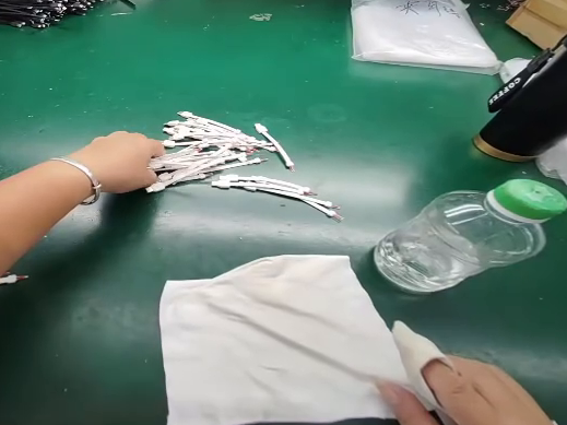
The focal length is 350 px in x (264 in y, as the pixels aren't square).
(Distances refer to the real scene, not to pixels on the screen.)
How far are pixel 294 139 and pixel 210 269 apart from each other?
0.794 feet

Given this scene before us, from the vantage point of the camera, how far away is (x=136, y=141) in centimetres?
29.4

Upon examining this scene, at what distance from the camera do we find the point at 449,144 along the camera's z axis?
505 millimetres

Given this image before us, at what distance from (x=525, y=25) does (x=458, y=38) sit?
0.196 metres

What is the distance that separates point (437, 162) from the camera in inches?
18.88

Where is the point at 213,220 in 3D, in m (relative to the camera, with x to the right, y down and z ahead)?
(-0.072, 0.011, 0.362)

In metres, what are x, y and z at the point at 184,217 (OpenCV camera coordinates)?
(-0.103, 0.009, 0.358)

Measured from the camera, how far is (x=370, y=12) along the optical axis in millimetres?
668

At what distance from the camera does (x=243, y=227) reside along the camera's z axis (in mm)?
363

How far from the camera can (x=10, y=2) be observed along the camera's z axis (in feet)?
1.650

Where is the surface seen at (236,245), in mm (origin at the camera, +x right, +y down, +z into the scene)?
(-47, 41, 350)

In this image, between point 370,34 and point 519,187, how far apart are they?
0.564 meters

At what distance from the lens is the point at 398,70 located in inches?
24.21

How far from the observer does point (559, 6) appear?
659 mm

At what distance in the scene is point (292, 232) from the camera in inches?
14.59

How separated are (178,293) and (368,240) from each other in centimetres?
19.0

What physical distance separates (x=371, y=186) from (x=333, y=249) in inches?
4.60
